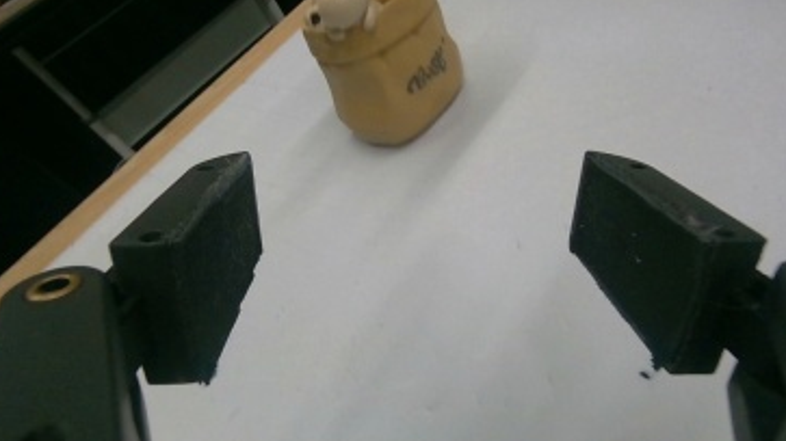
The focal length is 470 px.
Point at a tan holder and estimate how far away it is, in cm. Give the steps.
Position in the image: (388, 46)
Edge pixels: (318, 66), (443, 23)
Apparent size = √((443 − 318)² + (66 − 23)²) = 132 px
Real size ≈ 7.5 cm
Depth = focal length × real size ÷ apparent size = 470 × 7.5 ÷ 132 = 26.7 cm
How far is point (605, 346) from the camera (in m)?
0.168
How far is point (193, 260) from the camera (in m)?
0.077
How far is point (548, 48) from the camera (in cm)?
29.2
